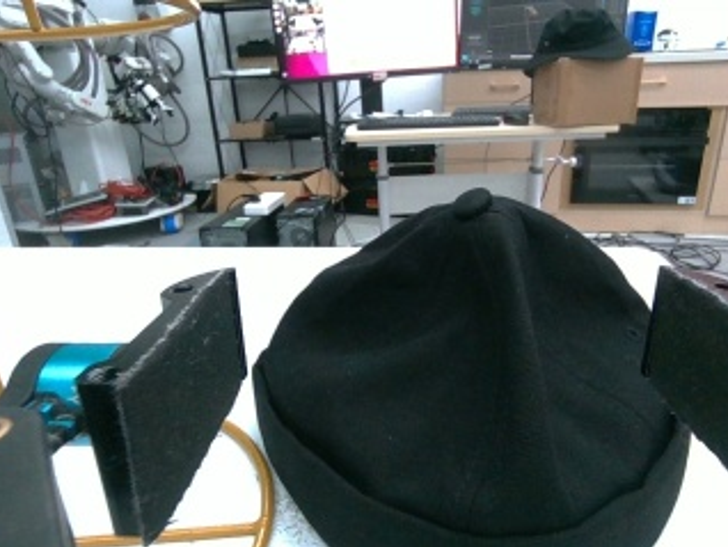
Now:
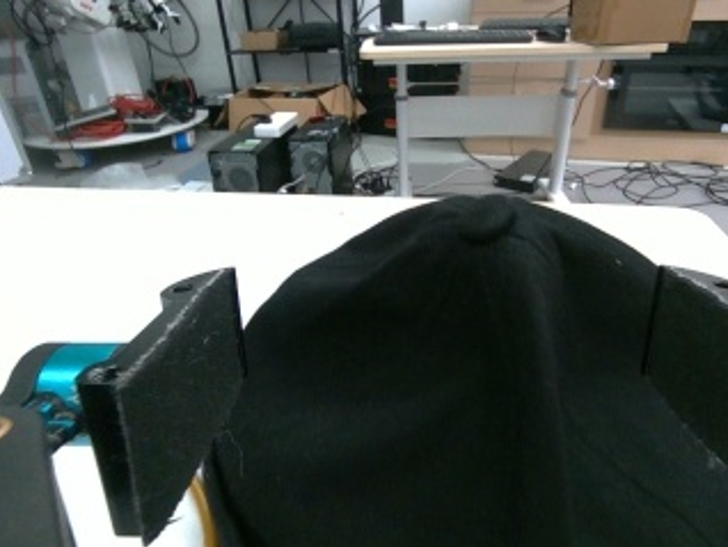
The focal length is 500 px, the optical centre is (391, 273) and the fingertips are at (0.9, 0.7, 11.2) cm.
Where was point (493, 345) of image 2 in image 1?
[482, 286]
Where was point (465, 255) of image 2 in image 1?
[458, 229]
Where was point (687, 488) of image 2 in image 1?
[628, 389]
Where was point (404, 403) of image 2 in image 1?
[417, 341]
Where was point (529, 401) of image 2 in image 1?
[509, 318]
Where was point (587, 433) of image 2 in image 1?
[554, 355]
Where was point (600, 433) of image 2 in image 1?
[564, 353]
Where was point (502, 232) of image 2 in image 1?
[483, 209]
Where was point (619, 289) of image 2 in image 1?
[569, 254]
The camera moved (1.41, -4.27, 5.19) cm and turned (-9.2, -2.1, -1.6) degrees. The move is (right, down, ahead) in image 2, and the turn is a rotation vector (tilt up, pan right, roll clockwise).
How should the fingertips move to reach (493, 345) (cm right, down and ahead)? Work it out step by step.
In image 1: (482, 286)
Lens distortion: small
Without the rotation = (482, 286) rotated by (9.2, 2.1, 1.6) degrees = (503, 208)
Parallax in y = 208 - 345 = -137 px
Pixels from centre = 208 - 273 = -65 px
Depth = (focal length * move down - pixels from centre * move ahead) / parallax = (500 * (-4.27) - (-65) * 5.19) / (-137) = (-2135 - (-337.35)) / (-137) = -1797.65 / (-137) = 13.1 cm
Right of the camera = (x - centre x) * depth / focal length = (493 - 391) * 13.1 / 500 = 2.7 cm
Down from the camera = (y - centre y) * depth / focal length = (345 - 273) * 13.1 / 500 = 1.9 cm
From the fingertips = (right, down, depth) - fingertips = (2.7, 1.9, 13.1) - (0.9, 0.7, 11.2) = (1.8, 1.2, 1.9) cm
Is that point where the fingertips would close? maybe
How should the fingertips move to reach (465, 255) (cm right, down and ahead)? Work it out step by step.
In image 1: (458, 229)
Lens distortion: small
Without the rotation = (458, 229) rotated by (9.2, 2.1, 1.6) degrees = (481, 148)
Parallax in y = 148 - 255 = -107 px
Pixels from centre = 148 - 273 = -125 px
Depth = (focal length * move down - pixels from centre * move ahead) / parallax = (500 * (-4.27) - (-125) * 5.19) / (-107) = (-2135 - (-648.75)) / (-107) = -1486.25 / (-107) = 13.9 cm
Right of the camera = (x - centre x) * depth / focal length = (465 - 391) * 13.9 / 500 = 2.1 cm
Down from the camera = (y - centre y) * depth / focal length = (255 - 273) * 13.9 / 500 = -0.5 cm
From the fingertips = (right, down, depth) - fingertips = (2.1, -0.5, 13.9) - (0.9, 0.7, 11.2) = (1.2, -1.2, 2.7) cm
Is that point where the fingertips would close? no
